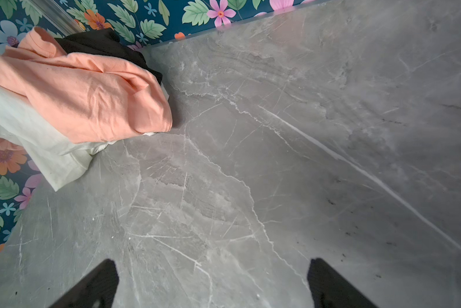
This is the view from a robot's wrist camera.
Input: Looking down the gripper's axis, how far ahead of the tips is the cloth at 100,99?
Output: 24 centimeters
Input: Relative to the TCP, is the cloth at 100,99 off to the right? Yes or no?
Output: no
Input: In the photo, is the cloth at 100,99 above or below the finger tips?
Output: above
